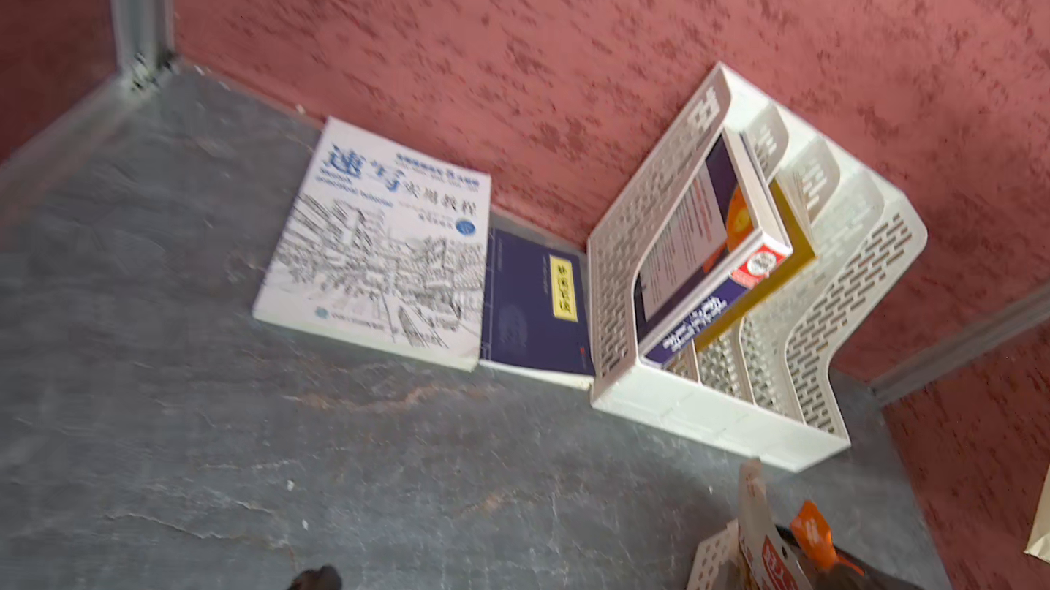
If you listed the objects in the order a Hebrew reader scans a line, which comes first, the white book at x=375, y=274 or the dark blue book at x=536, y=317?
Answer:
the dark blue book
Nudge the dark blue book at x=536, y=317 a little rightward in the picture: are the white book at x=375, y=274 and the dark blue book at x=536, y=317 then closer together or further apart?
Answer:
further apart
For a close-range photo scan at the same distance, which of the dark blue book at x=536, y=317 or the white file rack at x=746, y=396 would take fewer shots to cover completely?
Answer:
the dark blue book
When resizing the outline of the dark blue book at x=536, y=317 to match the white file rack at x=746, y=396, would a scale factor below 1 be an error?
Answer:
yes
